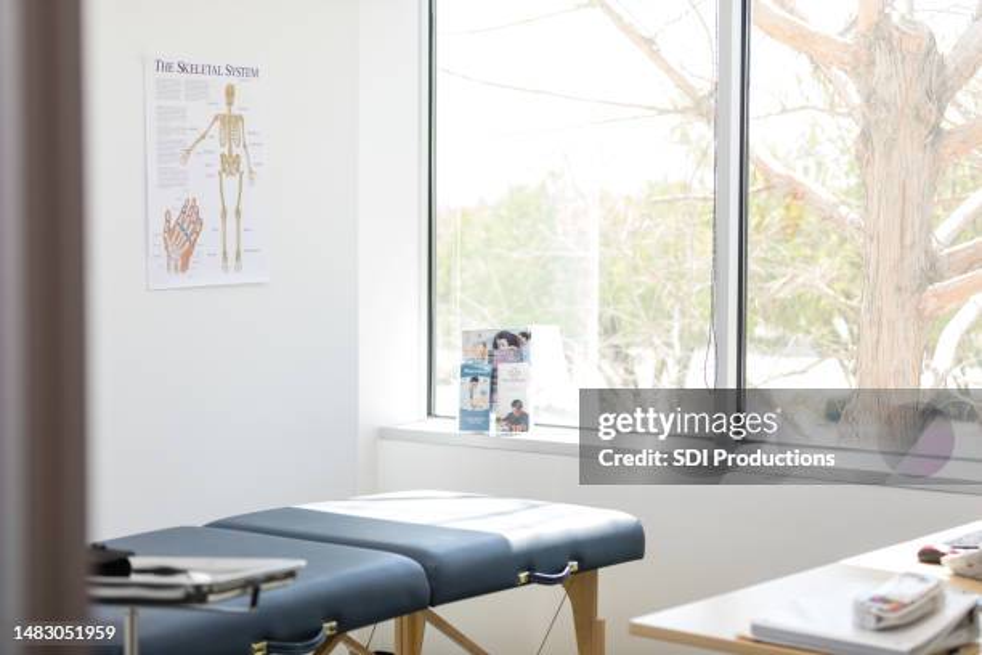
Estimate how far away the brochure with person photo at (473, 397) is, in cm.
410.9
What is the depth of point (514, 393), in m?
4.066
